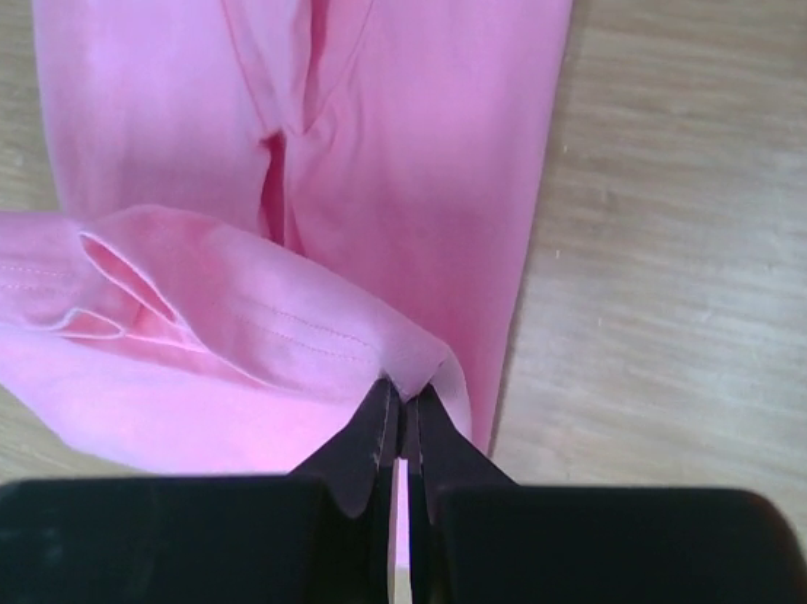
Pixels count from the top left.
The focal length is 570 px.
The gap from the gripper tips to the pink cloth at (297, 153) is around 11.6 cm.
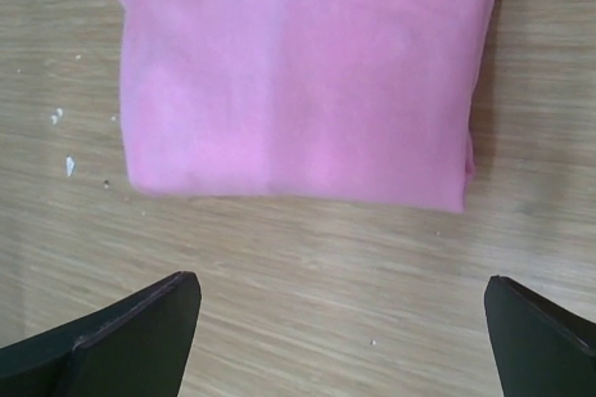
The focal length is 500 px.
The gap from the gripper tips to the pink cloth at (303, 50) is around 14.8 cm.
